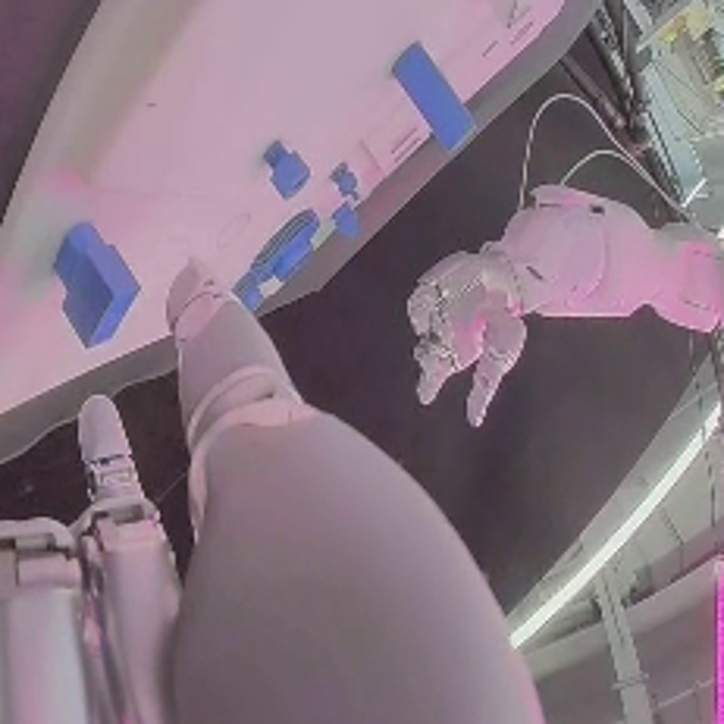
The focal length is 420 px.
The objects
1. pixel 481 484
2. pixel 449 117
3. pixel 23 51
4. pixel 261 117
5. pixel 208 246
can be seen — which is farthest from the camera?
pixel 481 484

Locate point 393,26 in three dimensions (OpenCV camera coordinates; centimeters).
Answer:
(1.7, -9.4, 13.9)

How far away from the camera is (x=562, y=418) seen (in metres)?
1.32

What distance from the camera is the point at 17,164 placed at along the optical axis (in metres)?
0.07

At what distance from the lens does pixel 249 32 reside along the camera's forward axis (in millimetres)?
87

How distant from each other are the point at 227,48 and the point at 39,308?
9.6cm

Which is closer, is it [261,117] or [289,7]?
[289,7]

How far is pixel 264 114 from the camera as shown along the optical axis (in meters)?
0.12

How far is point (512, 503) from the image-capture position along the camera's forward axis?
1.30m

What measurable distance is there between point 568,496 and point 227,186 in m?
1.47

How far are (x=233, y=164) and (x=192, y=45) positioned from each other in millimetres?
58

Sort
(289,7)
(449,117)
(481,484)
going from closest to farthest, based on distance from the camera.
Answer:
(289,7), (449,117), (481,484)

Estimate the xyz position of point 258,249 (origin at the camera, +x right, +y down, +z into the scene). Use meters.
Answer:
(-0.069, -0.064, 0.288)

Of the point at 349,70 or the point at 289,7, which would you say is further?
the point at 349,70

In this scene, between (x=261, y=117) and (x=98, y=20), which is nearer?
(x=98, y=20)

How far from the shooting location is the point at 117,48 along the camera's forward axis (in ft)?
0.23

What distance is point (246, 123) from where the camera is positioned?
0.12m

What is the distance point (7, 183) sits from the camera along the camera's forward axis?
0.248 feet

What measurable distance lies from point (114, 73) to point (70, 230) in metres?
0.05

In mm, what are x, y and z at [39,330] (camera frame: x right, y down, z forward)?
(-116, -15, 126)

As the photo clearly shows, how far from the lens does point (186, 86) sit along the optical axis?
8.5 centimetres

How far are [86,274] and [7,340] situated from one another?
0.05 meters

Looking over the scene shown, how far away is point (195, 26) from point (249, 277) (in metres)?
0.24
